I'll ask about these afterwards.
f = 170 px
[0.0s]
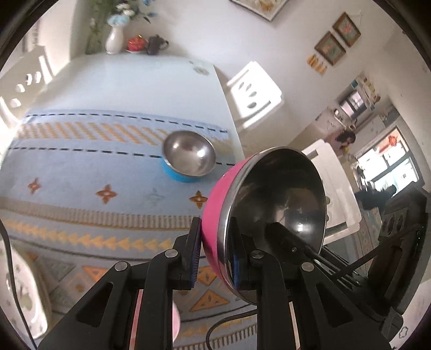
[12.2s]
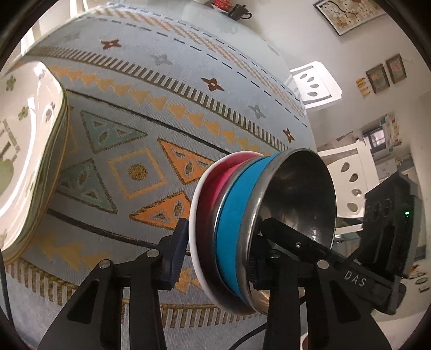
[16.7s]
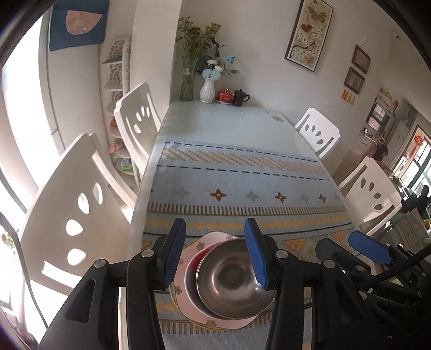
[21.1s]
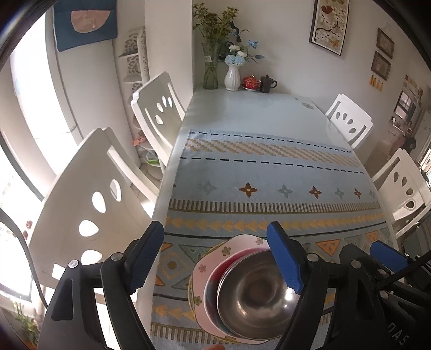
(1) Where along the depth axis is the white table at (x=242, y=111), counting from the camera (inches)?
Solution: 27 inches
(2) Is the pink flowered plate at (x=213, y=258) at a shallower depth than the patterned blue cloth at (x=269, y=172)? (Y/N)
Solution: Y
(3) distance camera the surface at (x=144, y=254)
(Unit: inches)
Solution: 3 inches
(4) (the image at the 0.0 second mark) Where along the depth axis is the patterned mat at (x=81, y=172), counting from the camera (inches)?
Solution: 11 inches
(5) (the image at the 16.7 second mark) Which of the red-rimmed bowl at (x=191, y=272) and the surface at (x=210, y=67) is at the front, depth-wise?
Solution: the red-rimmed bowl at (x=191, y=272)
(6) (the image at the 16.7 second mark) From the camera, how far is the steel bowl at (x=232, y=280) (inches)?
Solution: 8 inches
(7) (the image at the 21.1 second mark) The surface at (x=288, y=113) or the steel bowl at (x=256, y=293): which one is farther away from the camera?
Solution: the surface at (x=288, y=113)
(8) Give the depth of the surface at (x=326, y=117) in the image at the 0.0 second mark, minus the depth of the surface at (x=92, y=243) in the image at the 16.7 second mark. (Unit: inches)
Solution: 106 inches
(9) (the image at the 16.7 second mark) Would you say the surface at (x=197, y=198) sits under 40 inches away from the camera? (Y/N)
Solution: Y
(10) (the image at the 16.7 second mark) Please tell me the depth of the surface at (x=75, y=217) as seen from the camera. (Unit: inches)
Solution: 10 inches
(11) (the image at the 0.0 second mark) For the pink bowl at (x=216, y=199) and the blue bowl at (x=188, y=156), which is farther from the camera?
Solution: the blue bowl
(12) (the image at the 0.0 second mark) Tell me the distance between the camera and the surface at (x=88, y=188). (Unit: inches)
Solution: 10 inches
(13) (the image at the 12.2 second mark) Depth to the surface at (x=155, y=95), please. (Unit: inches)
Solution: 7 inches
